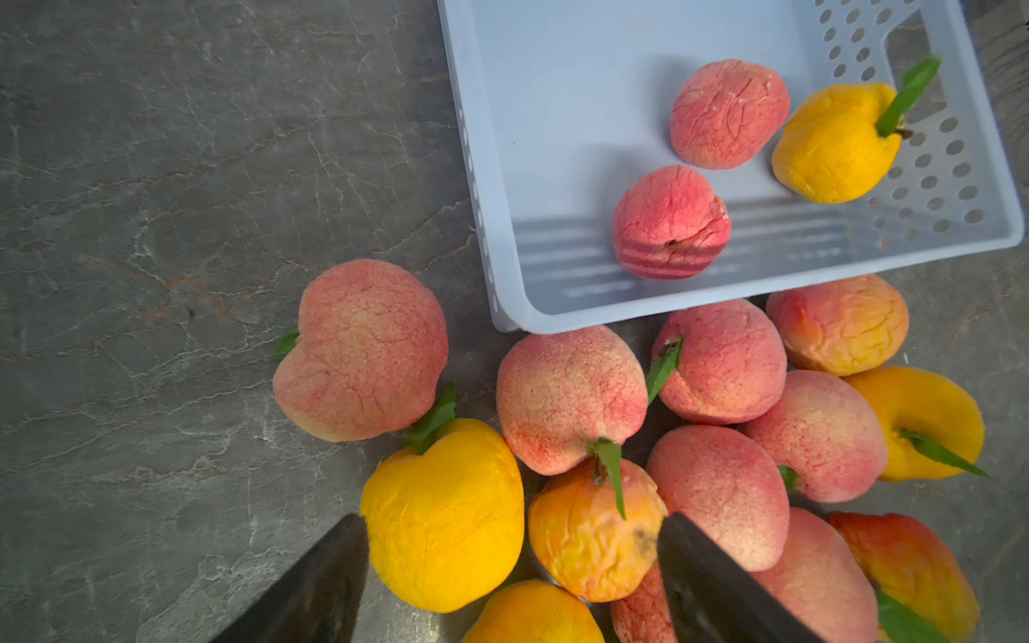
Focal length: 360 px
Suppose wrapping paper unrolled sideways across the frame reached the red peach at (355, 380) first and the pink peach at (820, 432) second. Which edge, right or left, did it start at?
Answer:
left
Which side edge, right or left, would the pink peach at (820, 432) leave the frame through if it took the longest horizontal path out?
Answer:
left
